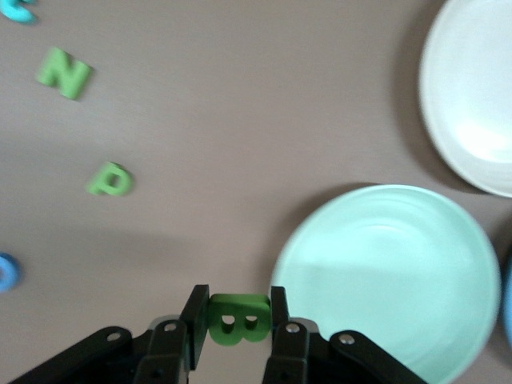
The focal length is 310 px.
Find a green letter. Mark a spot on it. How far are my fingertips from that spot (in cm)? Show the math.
Where the fingertips would meet: pixel (239, 312), depth: about 16.4 cm
Green letter: pixel (58, 71), depth: about 24.6 cm
Ahead = object depth - fingertip depth = 24.6 - 16.4 = 8.2 cm
Right of the fingertips: about -15.0 cm
Down from the fingertips: about -16.2 cm
Total distance = sqrt(ahead^2 + right^2 + down^2) = sqrt(8.2^2 + (-15.0)^2 + (-16.2)^2) = 23.6 cm
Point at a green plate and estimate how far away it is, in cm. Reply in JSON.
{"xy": [390, 263], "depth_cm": 27.9}
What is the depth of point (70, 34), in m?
0.250
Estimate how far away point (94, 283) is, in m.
0.272
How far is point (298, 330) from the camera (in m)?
0.116
